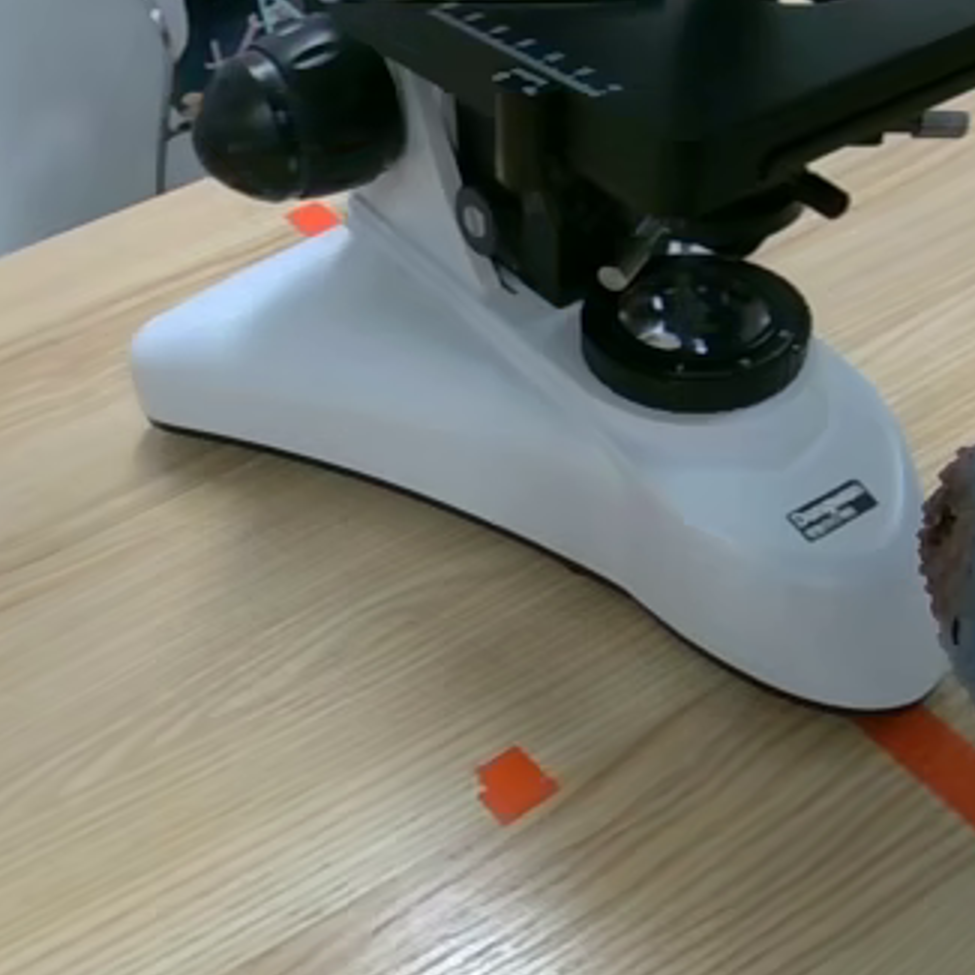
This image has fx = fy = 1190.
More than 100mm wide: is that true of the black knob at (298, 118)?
Nope.
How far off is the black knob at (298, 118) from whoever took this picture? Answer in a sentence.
Seen from the camera, the black knob at (298, 118) lies at a depth of 352mm.
